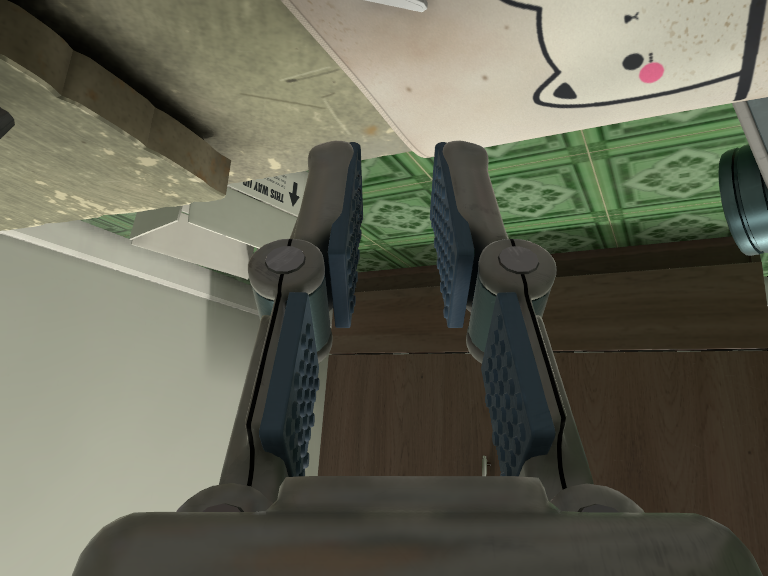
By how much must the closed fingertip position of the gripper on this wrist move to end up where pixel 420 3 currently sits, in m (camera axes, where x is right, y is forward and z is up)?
(0.011, 0.083, 0.098)

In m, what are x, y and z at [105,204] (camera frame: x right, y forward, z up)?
(-0.189, 0.358, 0.057)

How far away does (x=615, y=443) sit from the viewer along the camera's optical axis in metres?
1.223

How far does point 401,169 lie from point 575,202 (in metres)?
0.393

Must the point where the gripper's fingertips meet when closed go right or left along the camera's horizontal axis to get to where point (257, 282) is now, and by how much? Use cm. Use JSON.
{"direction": "left", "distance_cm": 2.7}

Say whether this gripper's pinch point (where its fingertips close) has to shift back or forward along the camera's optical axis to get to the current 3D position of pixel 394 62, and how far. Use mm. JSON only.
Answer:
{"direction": "forward", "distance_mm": 124}

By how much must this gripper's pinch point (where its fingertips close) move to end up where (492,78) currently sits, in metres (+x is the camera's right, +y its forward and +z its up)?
(0.051, 0.129, 0.086)

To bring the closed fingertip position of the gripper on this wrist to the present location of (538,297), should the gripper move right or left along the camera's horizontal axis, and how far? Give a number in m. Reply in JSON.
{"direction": "right", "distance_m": 0.026}

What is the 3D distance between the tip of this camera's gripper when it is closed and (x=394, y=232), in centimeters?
125.1

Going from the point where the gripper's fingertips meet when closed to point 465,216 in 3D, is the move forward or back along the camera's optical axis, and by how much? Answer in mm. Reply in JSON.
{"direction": "back", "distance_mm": 21}

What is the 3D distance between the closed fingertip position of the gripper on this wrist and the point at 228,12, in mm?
165

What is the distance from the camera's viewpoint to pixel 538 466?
0.081m

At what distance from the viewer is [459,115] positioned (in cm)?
29.4

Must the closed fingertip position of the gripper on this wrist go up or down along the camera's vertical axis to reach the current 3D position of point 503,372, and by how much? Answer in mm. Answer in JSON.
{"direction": "down", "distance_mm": 34}

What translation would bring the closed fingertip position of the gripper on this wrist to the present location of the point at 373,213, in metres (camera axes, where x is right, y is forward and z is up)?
(-0.029, 1.132, 0.160)

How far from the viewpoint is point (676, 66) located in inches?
9.65

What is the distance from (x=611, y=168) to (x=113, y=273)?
1.344 m

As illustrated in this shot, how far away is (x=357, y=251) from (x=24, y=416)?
1.499 meters

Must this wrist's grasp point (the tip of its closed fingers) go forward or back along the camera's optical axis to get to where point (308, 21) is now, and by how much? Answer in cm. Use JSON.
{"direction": "forward", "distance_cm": 10.1}

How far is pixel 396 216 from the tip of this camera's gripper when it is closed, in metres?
1.151
